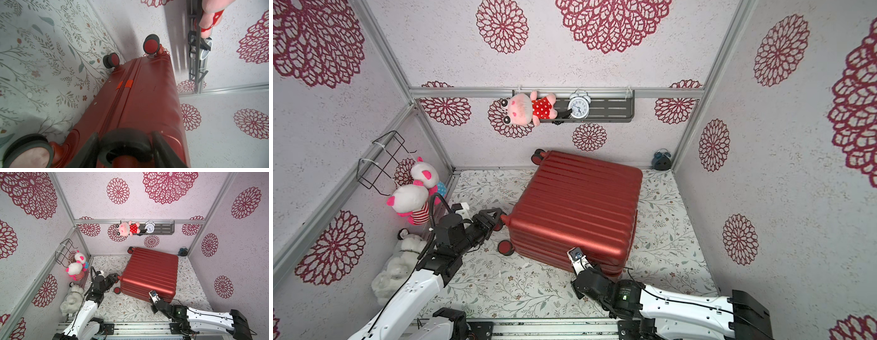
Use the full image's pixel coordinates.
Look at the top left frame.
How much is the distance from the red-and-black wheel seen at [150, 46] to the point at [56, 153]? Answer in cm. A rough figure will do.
I get 36 cm.

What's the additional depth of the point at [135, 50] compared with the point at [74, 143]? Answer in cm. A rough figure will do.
by 39 cm

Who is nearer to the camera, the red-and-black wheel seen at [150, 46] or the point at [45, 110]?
the point at [45, 110]

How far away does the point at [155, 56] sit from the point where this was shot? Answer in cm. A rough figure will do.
37 cm or so.

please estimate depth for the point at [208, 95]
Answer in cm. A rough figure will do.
That's 77 cm.

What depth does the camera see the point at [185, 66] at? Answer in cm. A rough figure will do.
Its depth is about 61 cm.

